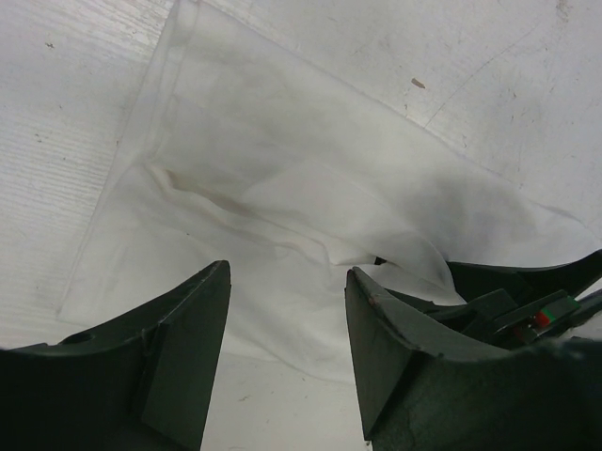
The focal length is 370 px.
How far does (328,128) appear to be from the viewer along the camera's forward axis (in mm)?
245

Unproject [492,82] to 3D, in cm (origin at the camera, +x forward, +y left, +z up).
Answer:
(27.3, -14.4, 11.0)

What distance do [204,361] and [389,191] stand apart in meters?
0.204

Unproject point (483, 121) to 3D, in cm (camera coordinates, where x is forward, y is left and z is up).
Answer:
(28.3, -14.2, 8.4)

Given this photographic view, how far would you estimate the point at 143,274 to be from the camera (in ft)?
0.789

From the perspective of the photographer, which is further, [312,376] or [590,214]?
[590,214]

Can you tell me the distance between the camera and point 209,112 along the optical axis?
0.217 m

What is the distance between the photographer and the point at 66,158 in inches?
7.91

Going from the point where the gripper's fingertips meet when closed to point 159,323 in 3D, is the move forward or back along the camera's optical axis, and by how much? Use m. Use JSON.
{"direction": "back", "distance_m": 0.065}

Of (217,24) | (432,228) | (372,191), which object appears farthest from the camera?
(432,228)

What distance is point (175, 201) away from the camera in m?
0.230

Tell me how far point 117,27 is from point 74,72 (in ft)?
0.104

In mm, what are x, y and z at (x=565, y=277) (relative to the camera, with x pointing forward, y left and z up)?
(241, -176, -32)

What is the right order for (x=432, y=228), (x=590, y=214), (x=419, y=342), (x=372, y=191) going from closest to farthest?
1. (x=419, y=342)
2. (x=372, y=191)
3. (x=432, y=228)
4. (x=590, y=214)

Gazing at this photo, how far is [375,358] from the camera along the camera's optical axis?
9.0 cm

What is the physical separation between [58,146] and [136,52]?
66 millimetres

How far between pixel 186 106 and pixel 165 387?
0.559 ft

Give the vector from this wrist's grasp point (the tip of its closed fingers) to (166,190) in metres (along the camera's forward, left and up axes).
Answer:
(0.076, 0.076, 0.041)

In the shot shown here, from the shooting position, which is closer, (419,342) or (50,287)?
(419,342)

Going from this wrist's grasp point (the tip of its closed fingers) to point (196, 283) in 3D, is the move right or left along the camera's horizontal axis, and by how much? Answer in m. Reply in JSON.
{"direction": "left", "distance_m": 0.028}

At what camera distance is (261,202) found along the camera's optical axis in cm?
24.9

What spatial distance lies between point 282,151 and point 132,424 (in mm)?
194

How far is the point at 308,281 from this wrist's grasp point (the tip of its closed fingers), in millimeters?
139

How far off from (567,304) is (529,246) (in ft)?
0.608

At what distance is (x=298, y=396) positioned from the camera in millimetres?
328

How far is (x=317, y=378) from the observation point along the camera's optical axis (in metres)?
0.328

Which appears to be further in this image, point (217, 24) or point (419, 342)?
point (217, 24)
